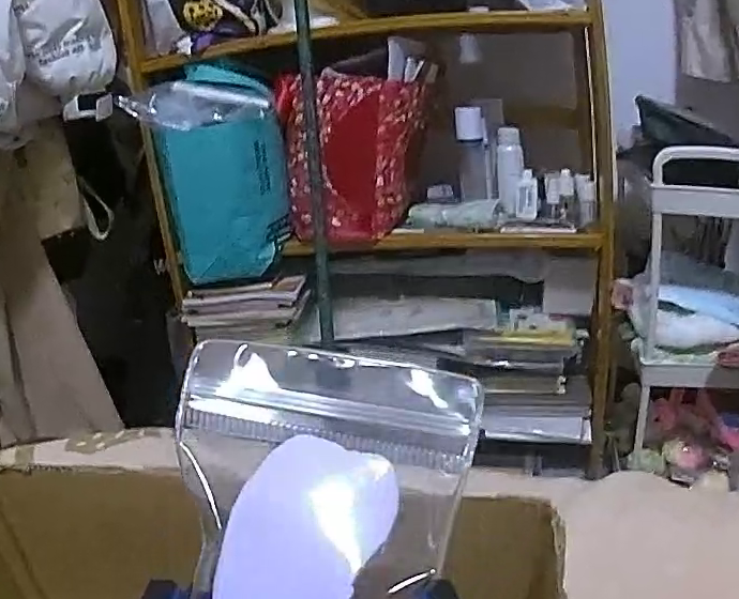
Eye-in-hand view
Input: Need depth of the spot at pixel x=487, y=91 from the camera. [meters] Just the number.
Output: 1.138
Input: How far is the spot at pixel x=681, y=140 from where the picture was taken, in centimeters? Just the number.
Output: 73.2
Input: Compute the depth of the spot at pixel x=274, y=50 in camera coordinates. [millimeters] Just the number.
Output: 946
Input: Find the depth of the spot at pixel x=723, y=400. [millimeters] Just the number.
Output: 1116
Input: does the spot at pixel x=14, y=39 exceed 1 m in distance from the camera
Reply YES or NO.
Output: NO.
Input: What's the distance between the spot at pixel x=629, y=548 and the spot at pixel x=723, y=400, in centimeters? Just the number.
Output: 94.2
